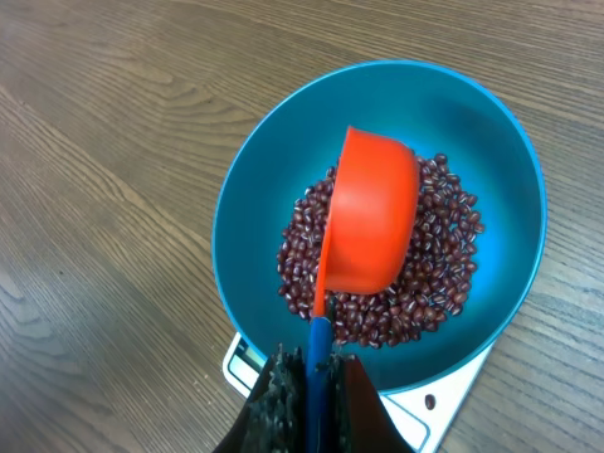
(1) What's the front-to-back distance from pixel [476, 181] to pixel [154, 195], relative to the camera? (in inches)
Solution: 7.1
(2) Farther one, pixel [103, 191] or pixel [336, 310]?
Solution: pixel [103, 191]
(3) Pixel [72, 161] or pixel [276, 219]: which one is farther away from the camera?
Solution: pixel [72, 161]
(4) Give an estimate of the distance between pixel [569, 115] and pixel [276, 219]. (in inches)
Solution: 8.2
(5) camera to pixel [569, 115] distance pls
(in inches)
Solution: 10.3
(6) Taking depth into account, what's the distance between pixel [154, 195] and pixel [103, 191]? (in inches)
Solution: 2.9
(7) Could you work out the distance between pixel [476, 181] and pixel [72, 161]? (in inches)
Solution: 17.6
